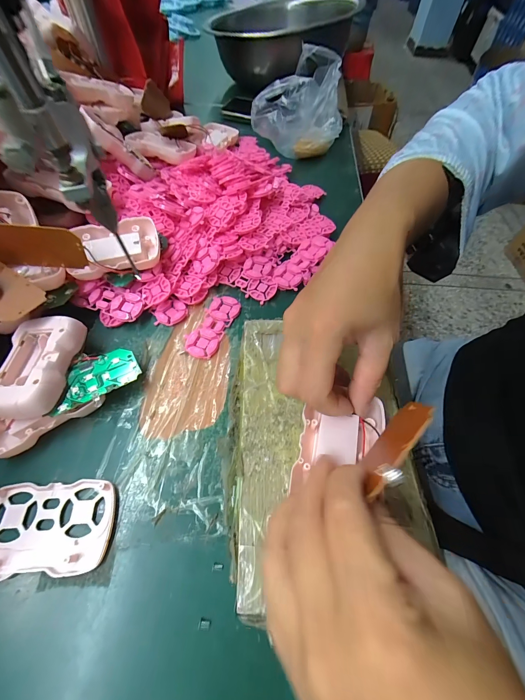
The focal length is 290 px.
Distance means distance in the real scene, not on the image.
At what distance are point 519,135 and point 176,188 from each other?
31.7 cm

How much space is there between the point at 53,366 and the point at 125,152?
0.842ft

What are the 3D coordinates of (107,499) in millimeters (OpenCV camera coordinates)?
(-110, 106, 203)

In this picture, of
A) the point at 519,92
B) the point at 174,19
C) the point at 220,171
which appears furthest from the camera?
the point at 174,19

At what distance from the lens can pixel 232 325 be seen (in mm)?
290

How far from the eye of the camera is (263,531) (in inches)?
6.86

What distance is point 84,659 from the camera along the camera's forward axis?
0.162 metres

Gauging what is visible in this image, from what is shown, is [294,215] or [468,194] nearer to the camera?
[468,194]

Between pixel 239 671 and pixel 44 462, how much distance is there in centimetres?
18.9

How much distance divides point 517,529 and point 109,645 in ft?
1.118

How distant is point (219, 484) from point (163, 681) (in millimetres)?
102

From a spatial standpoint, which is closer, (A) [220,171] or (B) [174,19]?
(A) [220,171]

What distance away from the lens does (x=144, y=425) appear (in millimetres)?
233

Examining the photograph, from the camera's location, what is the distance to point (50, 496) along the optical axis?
0.202 meters

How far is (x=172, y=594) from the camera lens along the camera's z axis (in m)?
0.177

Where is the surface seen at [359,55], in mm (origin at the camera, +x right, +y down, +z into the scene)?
(508, -1546, 1502)

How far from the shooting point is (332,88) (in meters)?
0.460

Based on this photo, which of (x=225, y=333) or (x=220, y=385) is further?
(x=225, y=333)

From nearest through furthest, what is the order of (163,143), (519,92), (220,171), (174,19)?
1. (519,92)
2. (220,171)
3. (163,143)
4. (174,19)

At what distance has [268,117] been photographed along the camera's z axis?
417mm

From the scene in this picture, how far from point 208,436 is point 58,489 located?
0.360ft

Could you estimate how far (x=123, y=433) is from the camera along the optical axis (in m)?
0.230

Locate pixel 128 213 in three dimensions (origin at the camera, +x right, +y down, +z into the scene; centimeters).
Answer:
(-15.0, -15.3, 32.0)
